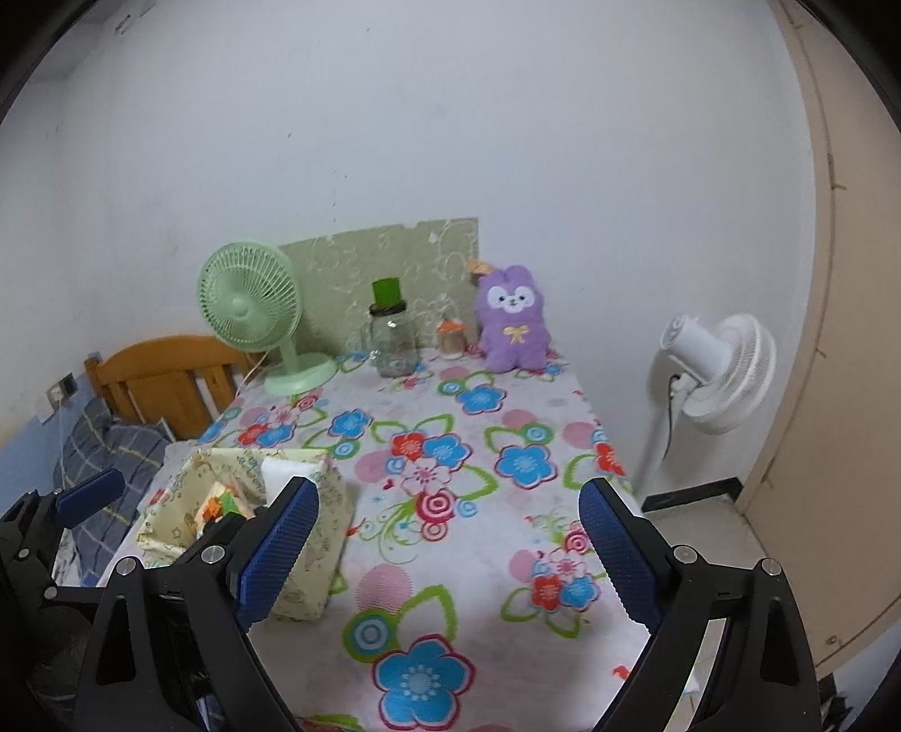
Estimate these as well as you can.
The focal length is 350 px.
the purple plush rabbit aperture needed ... 12 cm.
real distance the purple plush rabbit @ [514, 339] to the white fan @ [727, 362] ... 48 cm.
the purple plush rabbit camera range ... 63 cm.
